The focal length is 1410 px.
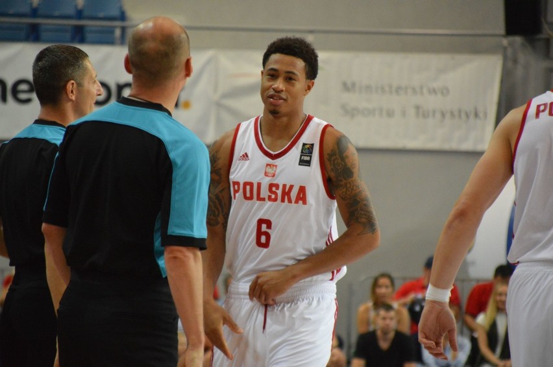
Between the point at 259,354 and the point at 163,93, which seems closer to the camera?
the point at 163,93

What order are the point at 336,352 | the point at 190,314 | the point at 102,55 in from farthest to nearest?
1. the point at 102,55
2. the point at 336,352
3. the point at 190,314

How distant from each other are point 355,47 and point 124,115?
17880 millimetres

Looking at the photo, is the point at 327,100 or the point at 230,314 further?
the point at 327,100

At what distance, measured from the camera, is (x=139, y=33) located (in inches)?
223

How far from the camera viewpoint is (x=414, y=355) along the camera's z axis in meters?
16.6

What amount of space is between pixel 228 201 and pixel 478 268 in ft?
41.2

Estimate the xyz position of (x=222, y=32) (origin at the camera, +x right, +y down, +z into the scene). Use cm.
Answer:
(-91, -252, 2352)

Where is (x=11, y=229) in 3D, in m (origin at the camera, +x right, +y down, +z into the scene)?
(-1.43, 0.25, 7.61)

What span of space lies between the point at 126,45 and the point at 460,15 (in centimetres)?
571

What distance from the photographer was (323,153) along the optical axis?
8.22 metres

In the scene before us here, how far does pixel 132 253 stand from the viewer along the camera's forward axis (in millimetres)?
5535

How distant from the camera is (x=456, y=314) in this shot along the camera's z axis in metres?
18.2

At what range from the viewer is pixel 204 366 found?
15.5 metres

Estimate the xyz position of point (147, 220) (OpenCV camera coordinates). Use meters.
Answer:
(-0.51, 0.15, 5.57)

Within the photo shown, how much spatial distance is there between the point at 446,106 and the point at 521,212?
608 inches

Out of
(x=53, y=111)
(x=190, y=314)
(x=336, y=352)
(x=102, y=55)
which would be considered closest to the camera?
(x=190, y=314)

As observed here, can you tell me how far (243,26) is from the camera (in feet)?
72.2

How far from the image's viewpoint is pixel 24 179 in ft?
24.7

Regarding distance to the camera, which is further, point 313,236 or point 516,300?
point 313,236

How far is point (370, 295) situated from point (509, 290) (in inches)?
574

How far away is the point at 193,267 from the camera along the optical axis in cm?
542

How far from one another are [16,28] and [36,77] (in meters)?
15.3
